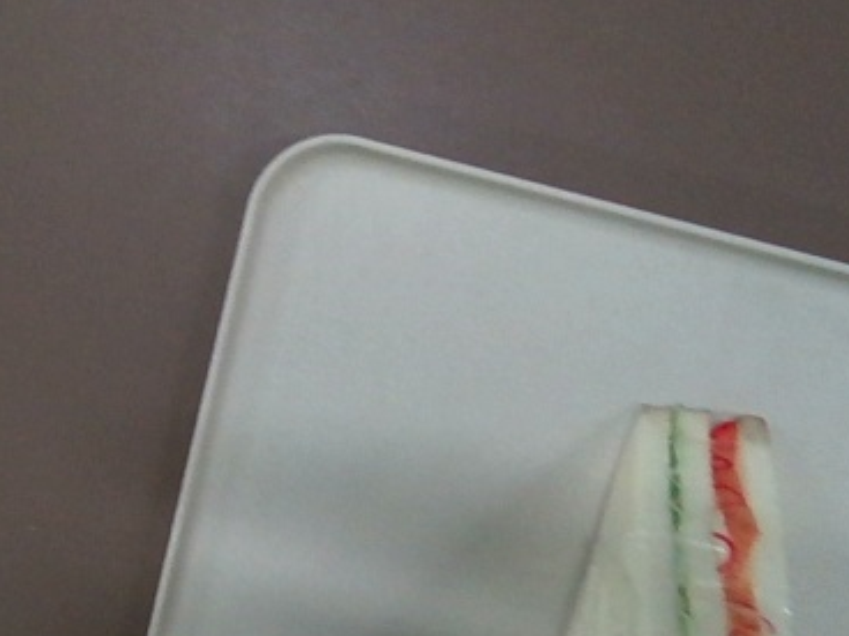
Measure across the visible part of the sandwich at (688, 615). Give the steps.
Actual size ≈ 7.8 cm
Edges: (575, 603), (788, 627)
Apparent size = √((788 - 575)² + (627 - 603)²) = 214 px
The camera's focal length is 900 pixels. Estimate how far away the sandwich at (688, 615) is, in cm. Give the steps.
Depth = focal length · actual size / apparent size = 900 · 7.8 / 214 = 32.8 cm
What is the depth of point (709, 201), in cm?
33.3
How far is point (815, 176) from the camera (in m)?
0.328
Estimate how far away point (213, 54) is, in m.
0.339
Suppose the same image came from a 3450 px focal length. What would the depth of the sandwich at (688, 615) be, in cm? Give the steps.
Depth = focal length · actual size / apparent size = 3450 · 7.8 / 214 = 125.7 cm
